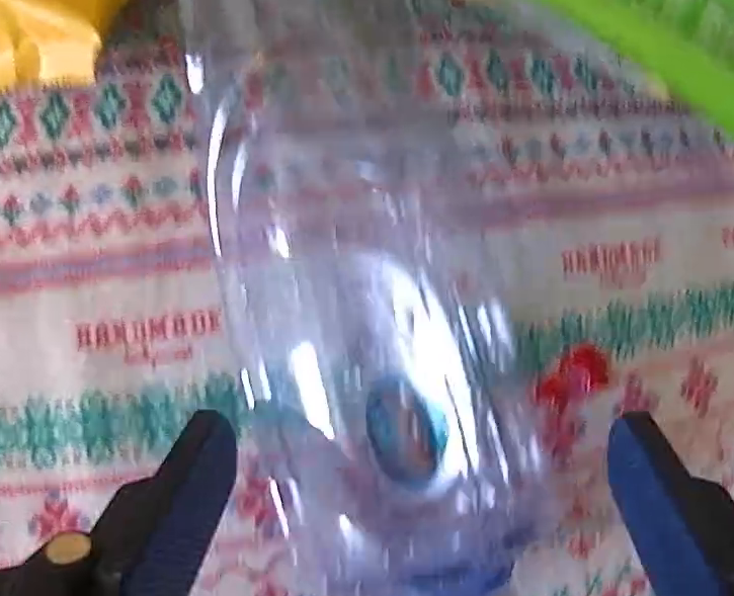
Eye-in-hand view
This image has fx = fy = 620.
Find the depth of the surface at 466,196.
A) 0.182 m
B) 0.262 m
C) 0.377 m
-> A
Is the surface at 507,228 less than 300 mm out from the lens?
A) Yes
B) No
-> A
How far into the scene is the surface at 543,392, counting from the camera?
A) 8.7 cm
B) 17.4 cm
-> B
